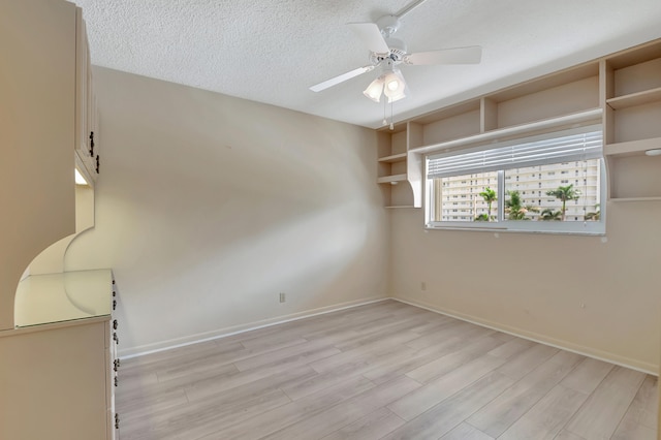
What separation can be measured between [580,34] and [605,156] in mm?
1053

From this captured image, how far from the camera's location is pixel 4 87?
117 cm

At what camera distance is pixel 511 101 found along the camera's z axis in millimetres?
3398

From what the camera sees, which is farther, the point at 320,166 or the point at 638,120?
the point at 320,166

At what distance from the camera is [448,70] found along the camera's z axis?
109 inches

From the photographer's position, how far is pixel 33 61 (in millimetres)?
1212

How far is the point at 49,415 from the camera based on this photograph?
4.10ft

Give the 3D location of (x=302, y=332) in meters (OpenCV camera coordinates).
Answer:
(-0.32, 1.28, 3.44)

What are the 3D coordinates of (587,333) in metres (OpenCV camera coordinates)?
(2.44, 1.07, 2.87)

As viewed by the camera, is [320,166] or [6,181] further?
[320,166]

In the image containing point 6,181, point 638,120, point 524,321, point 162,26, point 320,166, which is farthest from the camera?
point 320,166

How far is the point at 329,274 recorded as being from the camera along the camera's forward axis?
4.21 metres

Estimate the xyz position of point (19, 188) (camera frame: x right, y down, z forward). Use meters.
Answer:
(-1.24, -0.13, 1.20)

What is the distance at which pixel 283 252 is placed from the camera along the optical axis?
3777mm

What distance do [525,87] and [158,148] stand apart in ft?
12.3

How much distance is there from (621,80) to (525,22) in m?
1.38

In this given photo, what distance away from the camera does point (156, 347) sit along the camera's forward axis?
2959mm

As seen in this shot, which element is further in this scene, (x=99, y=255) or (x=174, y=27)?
(x=99, y=255)

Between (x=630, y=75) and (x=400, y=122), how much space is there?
2.35 m

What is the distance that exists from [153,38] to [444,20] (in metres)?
2.10

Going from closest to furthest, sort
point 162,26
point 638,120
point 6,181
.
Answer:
point 6,181, point 162,26, point 638,120

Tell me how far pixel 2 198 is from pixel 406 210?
4.24m

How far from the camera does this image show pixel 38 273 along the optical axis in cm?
238
